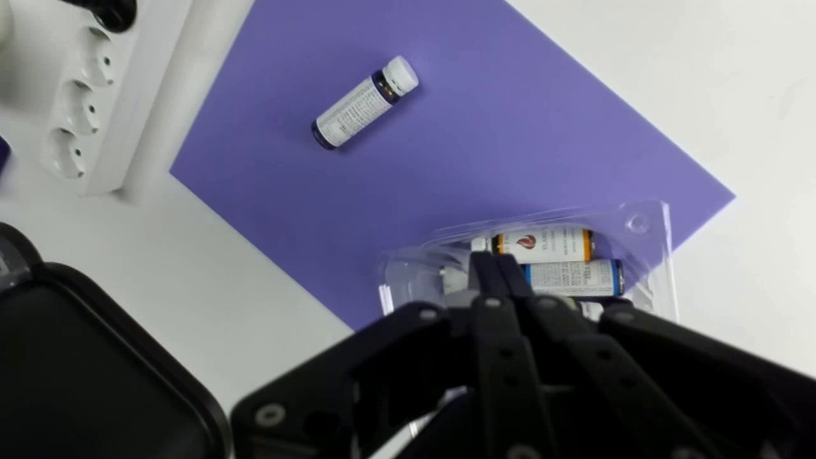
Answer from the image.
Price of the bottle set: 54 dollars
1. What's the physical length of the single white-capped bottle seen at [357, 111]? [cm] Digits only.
8.1
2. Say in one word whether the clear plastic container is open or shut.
Open
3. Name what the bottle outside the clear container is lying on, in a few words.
A purple sheet
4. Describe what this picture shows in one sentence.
A black robotic gripper is over a clear plastic container holding small bottles, with another small bottle lying on a purple sheet on a white surface.
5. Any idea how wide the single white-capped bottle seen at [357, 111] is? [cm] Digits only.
2.4
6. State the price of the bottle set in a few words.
54 dollars
